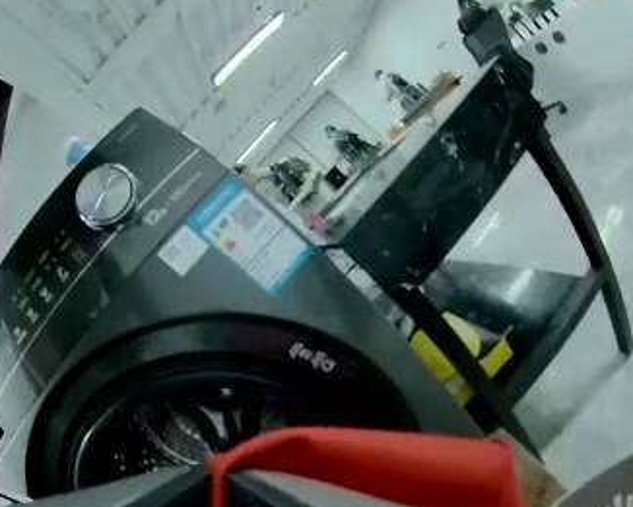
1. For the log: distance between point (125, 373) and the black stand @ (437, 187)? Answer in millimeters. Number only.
512
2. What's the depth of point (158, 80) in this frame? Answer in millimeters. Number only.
2510
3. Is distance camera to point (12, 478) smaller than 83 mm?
No
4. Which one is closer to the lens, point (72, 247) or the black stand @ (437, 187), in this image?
point (72, 247)
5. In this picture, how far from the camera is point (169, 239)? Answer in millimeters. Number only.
249
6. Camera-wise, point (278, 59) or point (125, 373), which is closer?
point (125, 373)
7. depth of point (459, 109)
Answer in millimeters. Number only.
499
